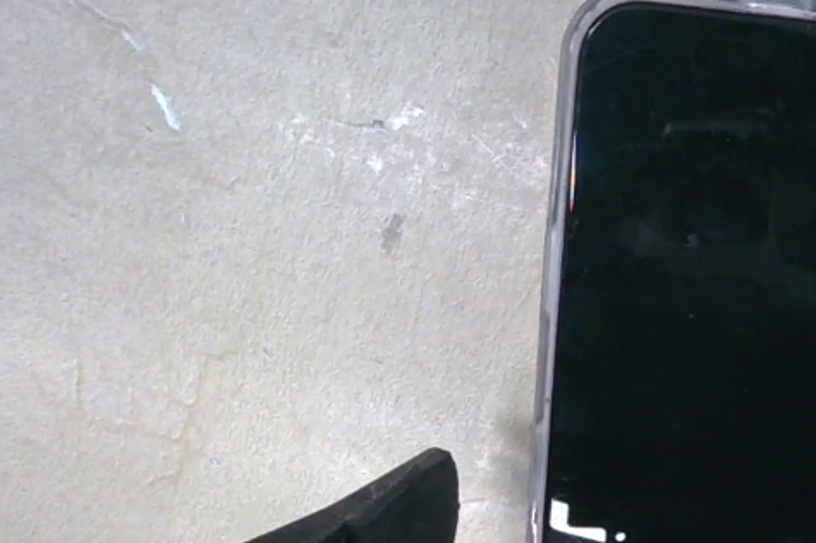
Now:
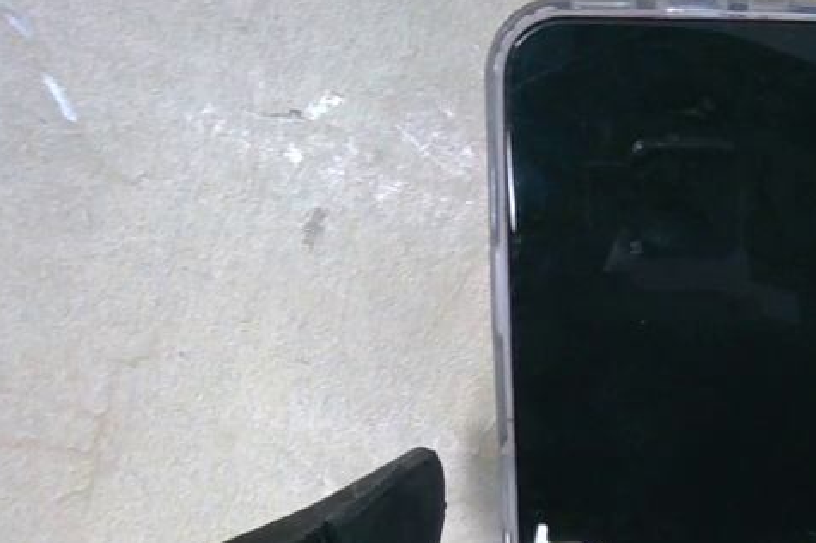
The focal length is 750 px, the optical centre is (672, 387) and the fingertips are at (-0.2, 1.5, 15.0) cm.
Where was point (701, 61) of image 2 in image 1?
[778, 60]
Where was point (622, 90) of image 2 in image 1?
[695, 81]
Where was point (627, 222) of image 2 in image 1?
[689, 219]
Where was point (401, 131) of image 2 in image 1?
[477, 141]
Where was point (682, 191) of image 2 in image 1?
[747, 190]
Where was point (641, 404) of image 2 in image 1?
[683, 398]
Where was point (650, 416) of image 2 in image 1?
[690, 410]
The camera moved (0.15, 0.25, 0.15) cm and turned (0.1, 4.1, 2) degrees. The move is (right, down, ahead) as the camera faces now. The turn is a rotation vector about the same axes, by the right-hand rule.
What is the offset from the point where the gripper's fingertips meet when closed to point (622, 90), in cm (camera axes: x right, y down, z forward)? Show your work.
Match in image 1: (695, 81)
Lens distortion: small
With the camera's turn undone = (695, 81) rotated by (-0.1, -4.1, -2) degrees = (631, 83)
Parallax in x = 631 − 622 = 9 px, too small to triangulate
Depth ≈ 13.8 cm
Right of the camera = (x − centre x) × depth ÷ focal length = (622 − 672) × 13.8 ÷ 750 = -0.9 cm
Down from the camera = (y − centre y) × depth ÷ focal length = (90 − 387) × 13.8 ÷ 750 = -5.5 cm
Offset = (right, down, depth) − fingertips = (-0.9, -5.5, 13.8) − (-0.2, 1.5, 15.0) = (-0.7, -7.0, -1.2) cm
Between the fingers? no
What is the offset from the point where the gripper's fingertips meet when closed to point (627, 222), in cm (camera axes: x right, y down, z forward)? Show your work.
Match in image 1: (689, 219)
Lens distortion: small
With the camera's turn undone = (689, 219) rotated by (-0.1, -4.1, -2) degrees = (629, 221)
Parallax in x = 629 − 627 = 2 px, too small to triangulate
Depth ≈ 14.4 cm
Right of the camera = (x − centre x) × depth ÷ focal length = (627 − 672) × 14.4 ÷ 750 = -0.9 cm
Down from the camera = (y − centre y) × depth ÷ focal length = (222 − 387) × 14.4 ÷ 750 = -3.2 cm
Offset = (right, down, depth) − fingertips = (-0.9, -3.2, 14.4) − (-0.2, 1.5, 15.0) = (-0.7, -4.7, -0.6) cm
Between the fingers? no
